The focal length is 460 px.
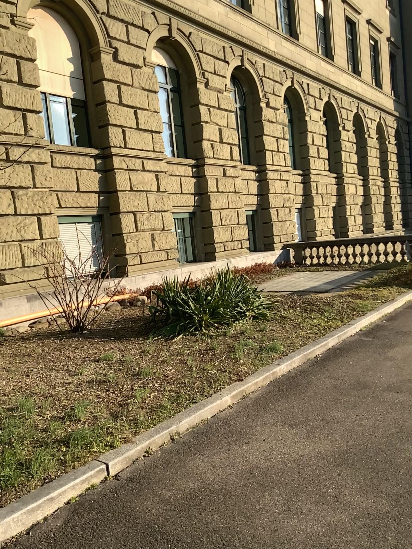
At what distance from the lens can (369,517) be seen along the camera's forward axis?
8.07ft

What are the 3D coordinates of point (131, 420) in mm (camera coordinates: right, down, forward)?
(-609, 1247, 3740)

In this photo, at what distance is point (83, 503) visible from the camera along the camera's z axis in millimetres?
2793

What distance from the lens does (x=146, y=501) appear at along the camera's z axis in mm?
2760

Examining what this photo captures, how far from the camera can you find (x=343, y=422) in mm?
3605

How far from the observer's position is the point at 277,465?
3.05 m

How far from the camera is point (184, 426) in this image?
372 centimetres

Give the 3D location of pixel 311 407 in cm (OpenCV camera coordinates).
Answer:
(92, 121, 397)

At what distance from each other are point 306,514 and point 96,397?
2.33m

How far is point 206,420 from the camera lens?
385 centimetres

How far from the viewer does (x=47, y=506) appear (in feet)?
8.91

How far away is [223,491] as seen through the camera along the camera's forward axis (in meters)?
2.81

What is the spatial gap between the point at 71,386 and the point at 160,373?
91cm

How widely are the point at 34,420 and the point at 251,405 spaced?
6.07 feet

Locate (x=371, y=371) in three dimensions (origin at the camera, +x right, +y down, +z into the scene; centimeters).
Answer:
(174, 107, 476)
